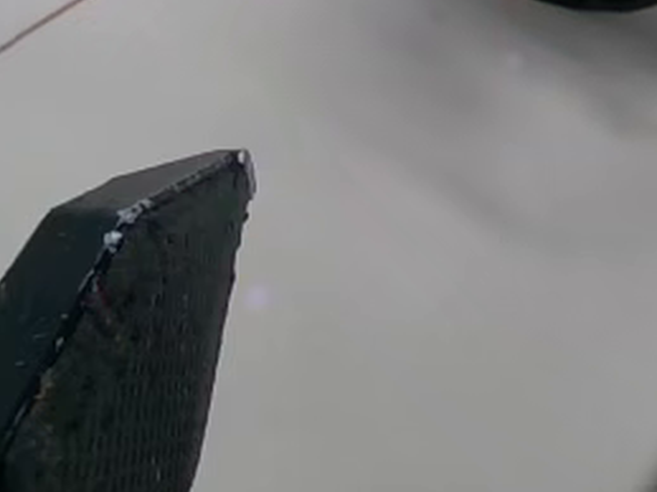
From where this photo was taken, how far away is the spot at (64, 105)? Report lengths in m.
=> 0.243 m.
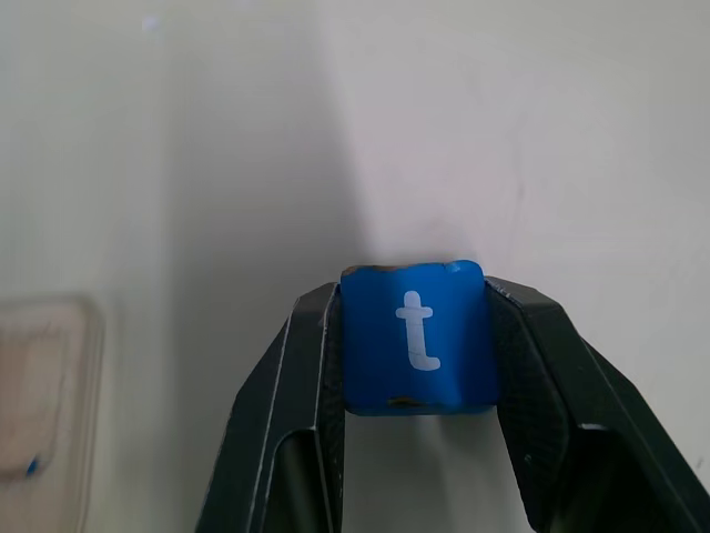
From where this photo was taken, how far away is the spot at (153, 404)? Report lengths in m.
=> 0.102 m.
